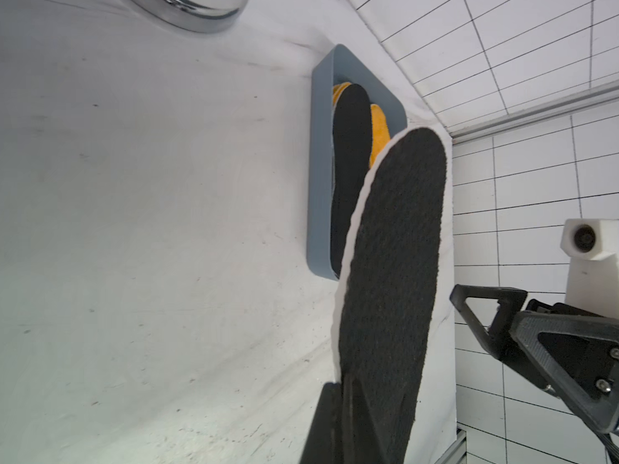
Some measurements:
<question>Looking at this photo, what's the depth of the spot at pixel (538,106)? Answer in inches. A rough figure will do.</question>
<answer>About 25 in</answer>
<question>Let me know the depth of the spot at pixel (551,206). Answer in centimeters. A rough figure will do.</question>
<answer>About 61 cm</answer>
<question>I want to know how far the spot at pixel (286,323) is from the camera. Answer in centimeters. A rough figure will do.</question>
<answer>About 30 cm</answer>
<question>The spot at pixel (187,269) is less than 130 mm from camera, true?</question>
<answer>Nope</answer>
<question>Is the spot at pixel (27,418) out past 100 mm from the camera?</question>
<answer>Yep</answer>
